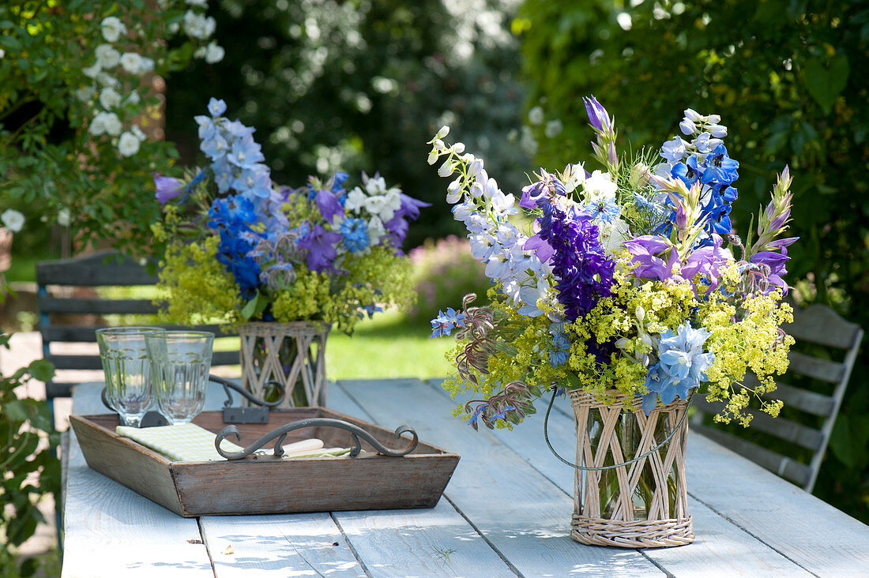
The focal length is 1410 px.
To pick up the flower bouquet at pixel 619,312, how wide is it across? In meters, please. Use a full sentence.
Answer:
Side to side, the width of the flower bouquet at pixel 619,312 is about 0.37 metres.
I'd like to know the distance between the green napkin at pixel 201,444 and the second vase with wicker cover at pixel 629,474. In meters, please. Use a full sentence.
Answer:
The distance of the green napkin at pixel 201,444 from the second vase with wicker cover at pixel 629,474 is about 0.52 metres.
Determine the physical width of the second vase with wicker cover at pixel 629,474. In meters, please. Use a full sentence.
Answer:
Edge to edge, the second vase with wicker cover at pixel 629,474 spans 0.12 metres.
Quick question, how long is the second vase with wicker cover at pixel 629,474? In meters, please. Use a full sentence.
Answer:
Taking its longest dimension, the second vase with wicker cover at pixel 629,474 measures about 0.17 metres.
